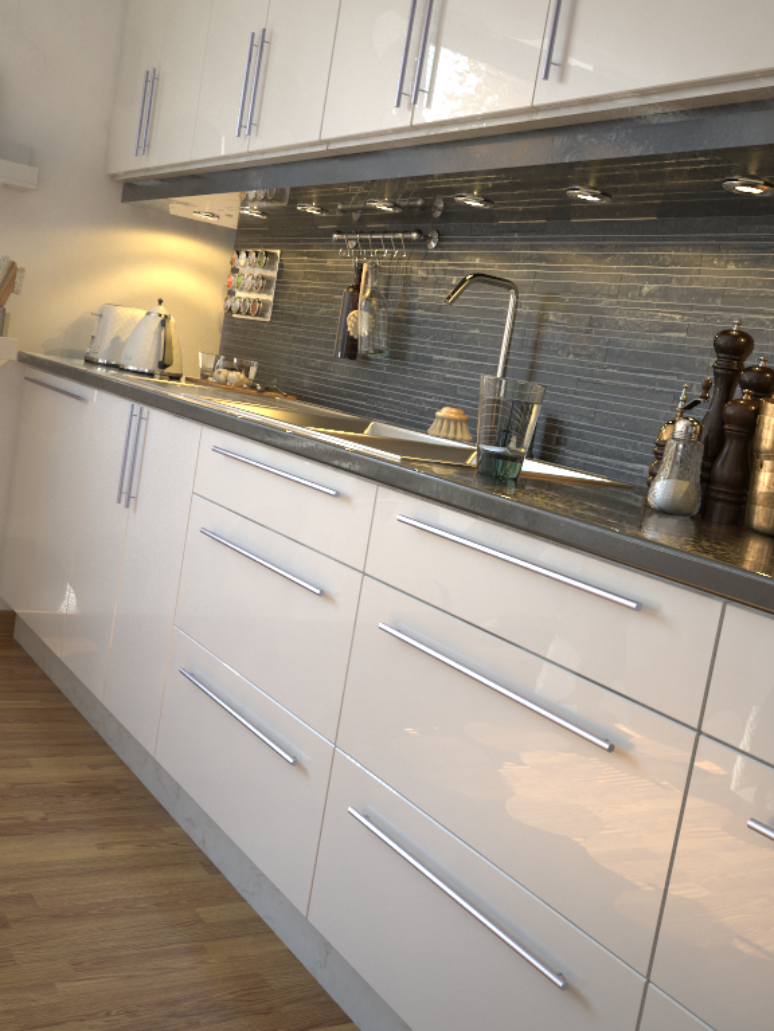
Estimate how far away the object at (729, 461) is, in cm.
163.7
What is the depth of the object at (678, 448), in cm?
168.6
